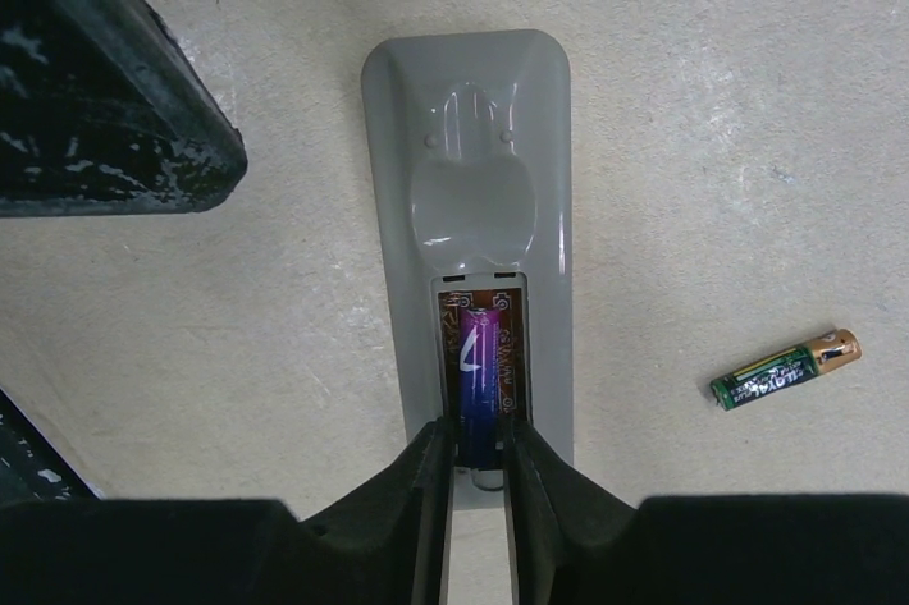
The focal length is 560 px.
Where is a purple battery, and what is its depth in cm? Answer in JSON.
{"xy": [478, 363], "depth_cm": 14.0}
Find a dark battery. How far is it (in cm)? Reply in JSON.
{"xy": [821, 354], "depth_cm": 16.4}
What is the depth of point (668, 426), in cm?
18.0
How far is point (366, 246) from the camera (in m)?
0.156
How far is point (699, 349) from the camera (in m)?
0.170
